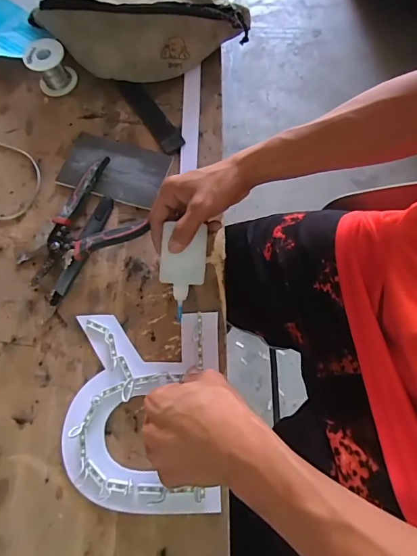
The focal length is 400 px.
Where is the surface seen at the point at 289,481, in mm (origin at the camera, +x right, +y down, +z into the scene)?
(55, 130, 292)

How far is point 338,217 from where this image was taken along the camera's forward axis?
468 millimetres

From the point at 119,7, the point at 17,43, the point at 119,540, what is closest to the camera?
the point at 119,540

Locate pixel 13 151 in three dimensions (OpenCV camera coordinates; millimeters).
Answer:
(-264, -177, 519)

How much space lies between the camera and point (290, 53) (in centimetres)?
145.0

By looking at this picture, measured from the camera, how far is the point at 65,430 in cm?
42.4

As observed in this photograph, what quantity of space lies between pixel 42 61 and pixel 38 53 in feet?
0.060

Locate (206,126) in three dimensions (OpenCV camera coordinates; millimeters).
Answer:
(-3, -211, 508)

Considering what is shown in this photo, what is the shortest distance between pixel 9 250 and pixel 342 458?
429 mm

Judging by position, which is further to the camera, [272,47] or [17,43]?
[272,47]

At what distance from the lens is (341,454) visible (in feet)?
1.335

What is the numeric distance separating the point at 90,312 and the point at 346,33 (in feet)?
5.189

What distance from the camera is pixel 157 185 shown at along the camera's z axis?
19.36 inches

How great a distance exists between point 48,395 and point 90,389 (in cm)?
4.7

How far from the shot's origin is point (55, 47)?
1.611ft

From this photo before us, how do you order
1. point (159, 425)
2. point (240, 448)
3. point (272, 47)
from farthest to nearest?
1. point (272, 47)
2. point (159, 425)
3. point (240, 448)

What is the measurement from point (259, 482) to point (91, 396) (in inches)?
8.22

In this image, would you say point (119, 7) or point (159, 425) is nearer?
point (159, 425)

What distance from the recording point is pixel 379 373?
0.415 metres

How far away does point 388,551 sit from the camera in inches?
10.14

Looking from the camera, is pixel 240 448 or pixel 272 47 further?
pixel 272 47

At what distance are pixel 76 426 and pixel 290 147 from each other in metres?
0.354

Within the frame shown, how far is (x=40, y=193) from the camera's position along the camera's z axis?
502mm
